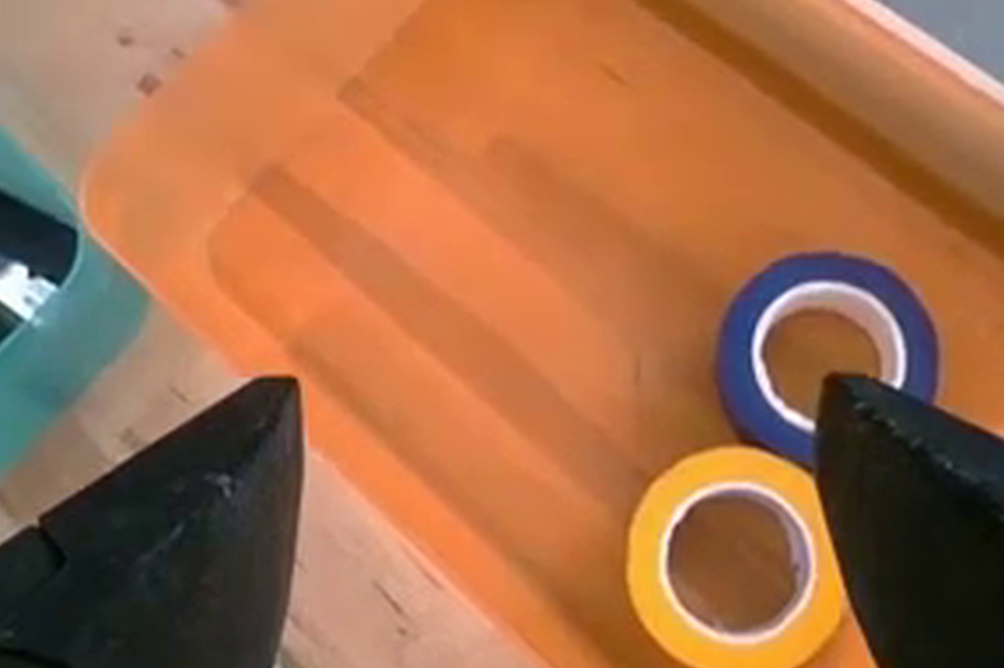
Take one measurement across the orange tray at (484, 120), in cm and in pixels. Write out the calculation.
Actual size ≈ 21.2 cm
Opposite edges: (403, 534), (891, 18)
Size in the image = √((891 − 403)² + (534 − 18)²) = 710 px
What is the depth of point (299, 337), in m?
0.376
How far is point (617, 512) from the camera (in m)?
0.344
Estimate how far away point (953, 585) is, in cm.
8.2
